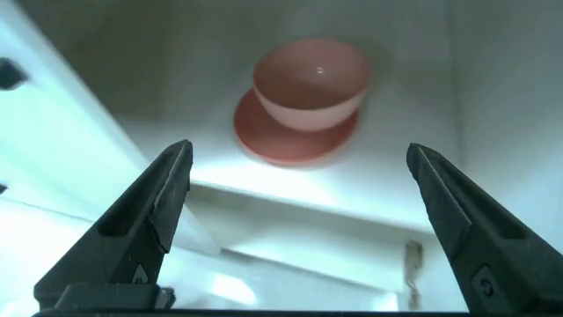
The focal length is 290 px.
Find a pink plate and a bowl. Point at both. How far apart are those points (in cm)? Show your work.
Pink plate: at (288, 146), depth ≈ 39.3 cm
Bowl: at (294, 89), depth ≈ 42.8 cm
Difference across the image ≈ 8.7 cm
Depth difference = 42.8 − 39.3 = 3.5 cm
Straight-line distance = √(difference across the image² + depth difference²) = √(8.7² + 3.5²) = 9.4 cm
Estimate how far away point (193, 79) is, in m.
0.53
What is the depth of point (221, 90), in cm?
50.1
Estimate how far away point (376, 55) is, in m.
0.51
